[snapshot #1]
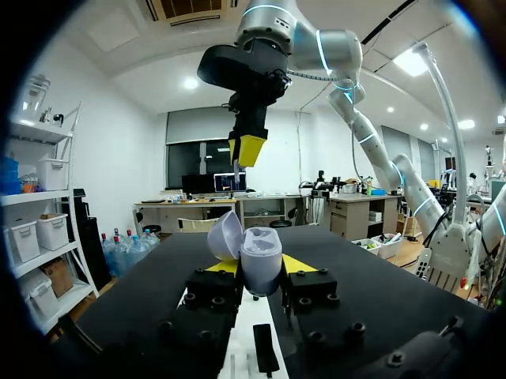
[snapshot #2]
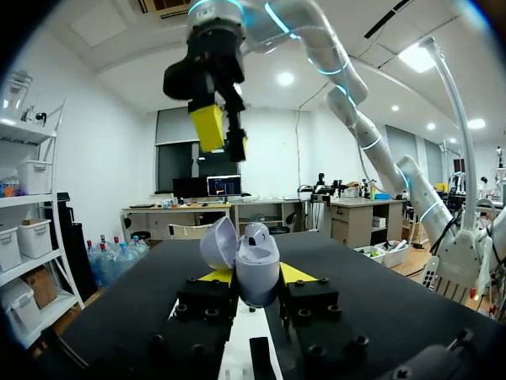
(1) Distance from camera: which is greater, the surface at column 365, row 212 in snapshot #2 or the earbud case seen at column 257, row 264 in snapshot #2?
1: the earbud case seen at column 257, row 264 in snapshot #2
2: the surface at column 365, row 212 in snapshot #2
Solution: 2
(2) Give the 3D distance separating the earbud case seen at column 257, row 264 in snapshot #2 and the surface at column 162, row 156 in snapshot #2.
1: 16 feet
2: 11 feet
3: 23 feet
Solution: 2
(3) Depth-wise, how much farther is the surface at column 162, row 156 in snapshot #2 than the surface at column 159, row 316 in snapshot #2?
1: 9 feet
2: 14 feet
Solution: 1
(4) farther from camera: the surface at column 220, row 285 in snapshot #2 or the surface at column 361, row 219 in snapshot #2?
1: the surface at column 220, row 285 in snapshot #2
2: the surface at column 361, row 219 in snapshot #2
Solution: 2
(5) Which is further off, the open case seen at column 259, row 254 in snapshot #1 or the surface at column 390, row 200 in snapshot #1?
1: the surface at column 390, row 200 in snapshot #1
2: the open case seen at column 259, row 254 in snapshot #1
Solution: 1
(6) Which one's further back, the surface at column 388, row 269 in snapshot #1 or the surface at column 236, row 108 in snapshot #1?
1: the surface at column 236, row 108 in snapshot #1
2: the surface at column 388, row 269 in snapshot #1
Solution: 2
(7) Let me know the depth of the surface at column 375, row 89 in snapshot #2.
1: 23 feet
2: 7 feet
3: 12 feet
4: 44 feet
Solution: 2
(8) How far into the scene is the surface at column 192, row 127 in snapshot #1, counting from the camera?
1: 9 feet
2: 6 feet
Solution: 1
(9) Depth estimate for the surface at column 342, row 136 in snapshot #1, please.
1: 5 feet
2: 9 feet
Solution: 2
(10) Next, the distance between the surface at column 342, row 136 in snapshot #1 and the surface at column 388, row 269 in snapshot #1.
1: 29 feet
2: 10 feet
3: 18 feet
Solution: 2
